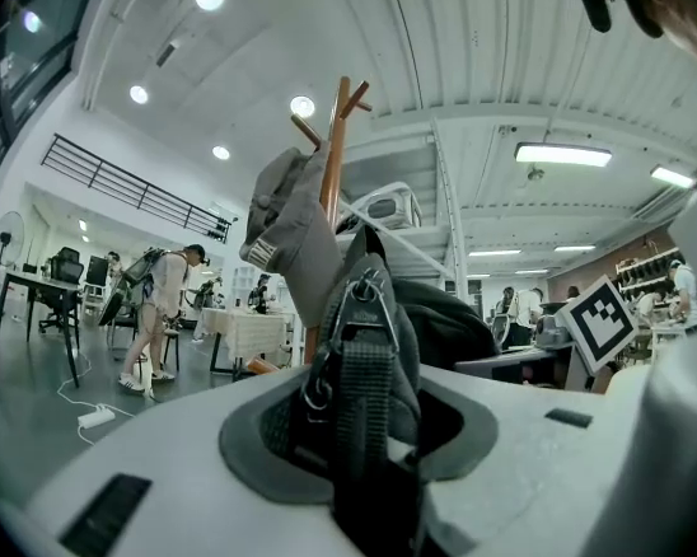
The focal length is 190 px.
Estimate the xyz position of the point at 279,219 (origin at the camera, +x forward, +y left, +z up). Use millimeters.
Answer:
(200, 77, 65)

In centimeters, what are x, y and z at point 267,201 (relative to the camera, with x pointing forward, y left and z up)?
(22.4, 10.3, 9.7)

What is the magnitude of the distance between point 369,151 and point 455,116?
117.5 centimetres

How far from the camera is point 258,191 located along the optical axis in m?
0.227

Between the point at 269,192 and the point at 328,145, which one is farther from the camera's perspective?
the point at 328,145

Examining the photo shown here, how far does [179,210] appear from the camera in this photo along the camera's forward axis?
13.288 ft

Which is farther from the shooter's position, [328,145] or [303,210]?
[328,145]

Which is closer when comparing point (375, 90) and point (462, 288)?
point (462, 288)

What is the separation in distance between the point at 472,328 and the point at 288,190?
277mm

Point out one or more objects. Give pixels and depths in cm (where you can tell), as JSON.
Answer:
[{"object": "rack", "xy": [335, 164], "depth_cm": 30.1}, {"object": "metal buckle", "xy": [347, 328]}, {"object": "grey garment", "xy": [293, 228], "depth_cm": 20.1}]

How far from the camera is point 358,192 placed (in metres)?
1.117

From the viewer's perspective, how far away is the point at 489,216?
8.881 feet

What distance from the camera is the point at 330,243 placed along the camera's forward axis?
0.210 meters

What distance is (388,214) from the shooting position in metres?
0.676

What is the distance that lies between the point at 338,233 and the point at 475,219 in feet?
10.032

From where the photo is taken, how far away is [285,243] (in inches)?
8.03

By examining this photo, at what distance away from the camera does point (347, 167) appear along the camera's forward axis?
888mm

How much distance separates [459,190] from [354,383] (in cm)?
313.9
